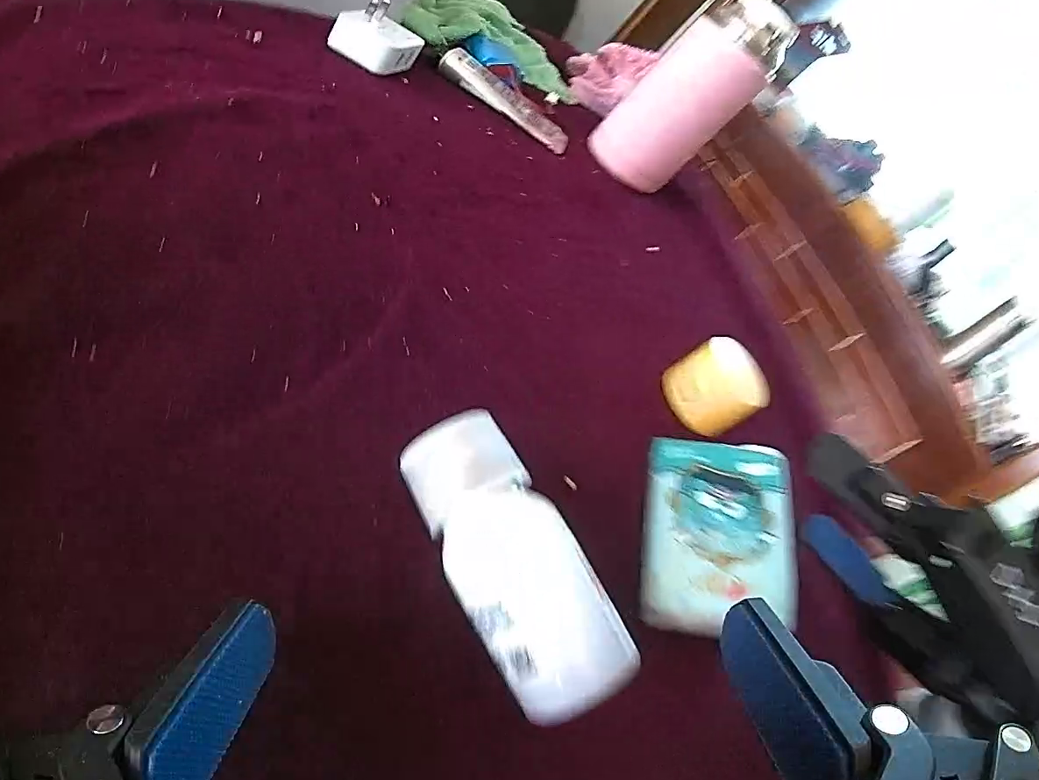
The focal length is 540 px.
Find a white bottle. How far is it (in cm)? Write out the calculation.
Pixel: (518, 570)
Edge pixels: (457, 599), (572, 533)
Size in the image = √((572 − 457)² + (599 − 533)²) = 133 px
True size ≈ 3.5 cm
Distance from the camera = focal length × true size / size in the image = 540 × 3.5 / 133 = 14.2 cm
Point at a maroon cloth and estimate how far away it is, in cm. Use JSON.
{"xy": [141, 342], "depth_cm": 13.2}
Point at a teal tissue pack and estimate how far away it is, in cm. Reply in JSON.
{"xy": [720, 535], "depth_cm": 17.5}
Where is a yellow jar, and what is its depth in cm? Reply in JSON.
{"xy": [715, 383], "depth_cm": 23.1}
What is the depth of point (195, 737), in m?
0.070
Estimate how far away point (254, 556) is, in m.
0.127
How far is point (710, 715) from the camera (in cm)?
18.2
